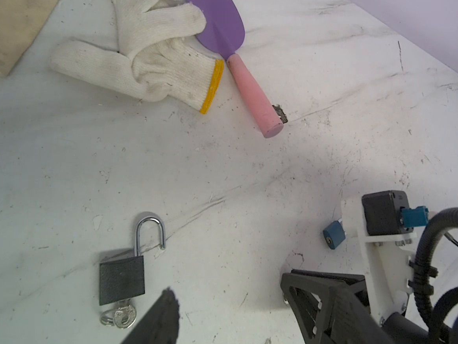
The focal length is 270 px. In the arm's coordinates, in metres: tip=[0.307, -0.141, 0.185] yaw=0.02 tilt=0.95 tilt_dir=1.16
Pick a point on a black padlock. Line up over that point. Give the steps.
Black padlock: pixel (122, 273)
Going straight down, the gripper lands at: (159, 283)
Offset right in the picture ≈ -0.032 m
Offset up in the picture ≈ 0.009 m
Picture right, in the arm's axes = (cos(yaw), sin(yaw)) = (cos(0.02), sin(0.02)) = (1.000, 0.020)
Picture up, in the arm's axes = (-sin(yaw), cos(yaw)) = (-0.020, 1.000)
Move = offset right × picture right + offset up × picture up = -0.032 × (1.000, 0.020) + 0.009 × (-0.020, 1.000) = (-0.032, 0.008) m
New position = tip + move = (0.307, -0.141) + (-0.032, 0.008) = (0.275, -0.133) m
Length of the move = √((-0.032)² + 0.008²) = 0.033 m
Lined up before the move (within 0.02 m)? 0.033 ≥ 0.02, so no
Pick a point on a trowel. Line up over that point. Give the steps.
Trowel: pixel (221, 36)
Going straight down, the gripper lands at: (159, 283)
Offset right in the picture ≈ 0.036 m
Offset up in the picture ≈ 0.254 m
Picture right, in the arm's axes = (cos(yaw), sin(yaw)) = (cos(0.02), sin(0.02)) = (1.000, 0.020)
Picture up, in the arm's axes = (-sin(yaw), cos(yaw)) = (-0.020, 1.000)
Move = offset right × picture right + offset up × picture up = 0.036 × (1.000, 0.020) + 0.254 × (-0.020, 1.000) = (0.031, 0.255) m
New position = tip + move = (0.307, -0.141) + (0.031, 0.255) = (0.338, 0.114) m
Length of the move = √(0.031² + 0.255²) = 0.257 m
Lined up before the move (within 0.02 m)? 0.257 ≥ 0.02, so no
